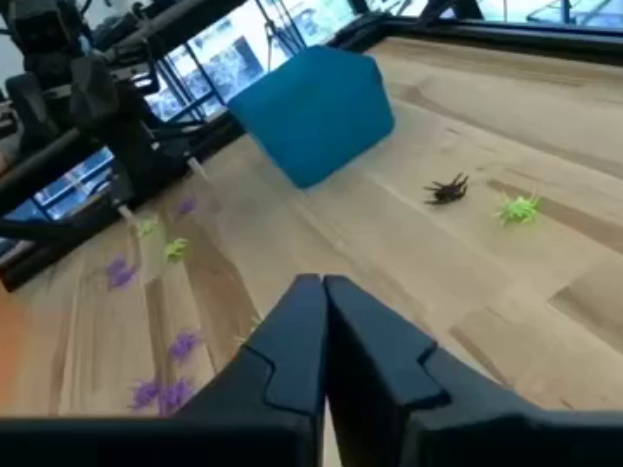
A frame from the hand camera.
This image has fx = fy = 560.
In camera coordinates, point (305, 396) has a depth of 6.2 centimetres.
Comparing point (499, 4) and point (263, 19), the more distant object is point (263, 19).
The camera sees point (464, 334) at a depth of 30.1 centimetres.
The distance from the camera to point (457, 185) is 40.3 centimetres.
Measured from the camera, point (355, 30) is 77.1 centimetres away.
The range from the camera to point (192, 92) is 340.3 centimetres.
